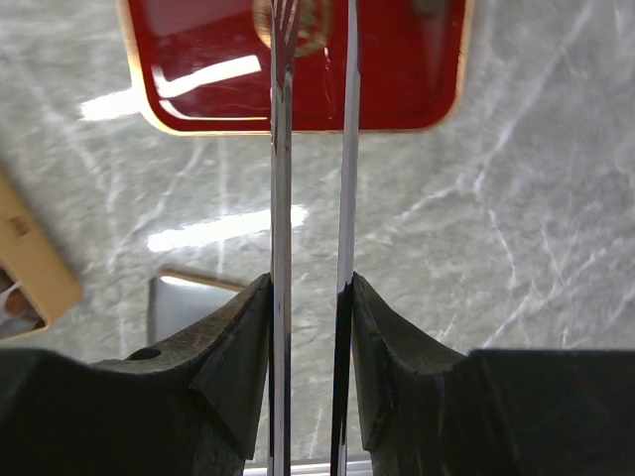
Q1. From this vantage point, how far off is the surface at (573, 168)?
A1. 31.4 centimeters.

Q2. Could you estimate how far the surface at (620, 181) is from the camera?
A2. The camera is 31.6 centimeters from the surface at (620, 181).

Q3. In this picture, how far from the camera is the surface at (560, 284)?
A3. It's roughly 36.0 centimeters from the lens.

